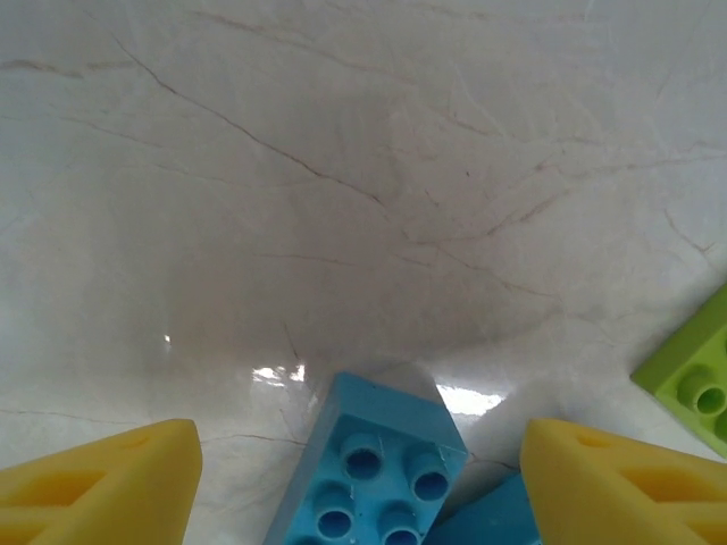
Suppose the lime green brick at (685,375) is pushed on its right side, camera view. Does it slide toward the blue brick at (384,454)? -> yes
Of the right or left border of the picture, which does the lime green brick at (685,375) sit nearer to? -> right
